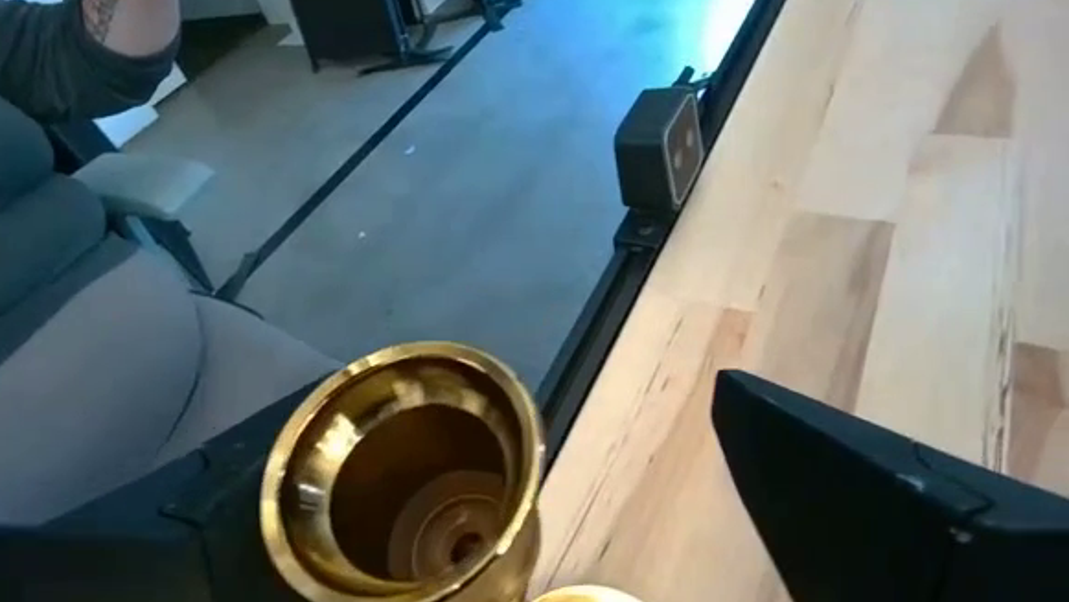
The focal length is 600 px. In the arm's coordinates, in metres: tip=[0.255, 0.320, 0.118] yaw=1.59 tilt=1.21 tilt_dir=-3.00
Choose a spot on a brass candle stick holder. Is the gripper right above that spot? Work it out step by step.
Brass candle stick holder: pixel (413, 483)
Where the gripper would land: below the image
Gap right in the image ≈ -0.017 m
Gap up in the image ≈ -0.024 m, after correcting for the viewing angle (in raw pixels, the point is above the landing spot)
Image right, in the arm's axes = (cos(yaw), sin(yaw)) = (cos(1.59), sin(1.59)) = (-0.019, 1.000)
Image up, in the arm's axes = (-sin(yaw), cos(yaw)) = (-1.000, -0.019)
Move = gap right × image right + gap up × image up = -0.017 × (-0.019, 1.000) + (-0.024) × (-1.000, -0.019) = (0.024, -0.017) m
New position = tip + move = (0.255, 0.320) + (0.024, -0.017) = (0.279, 0.303) m
Distance to move = √(0.024² + (-0.017)²) = 0.029 m
Lined up (within 0.02 m)? 0.029 ≥ 0.02, so no
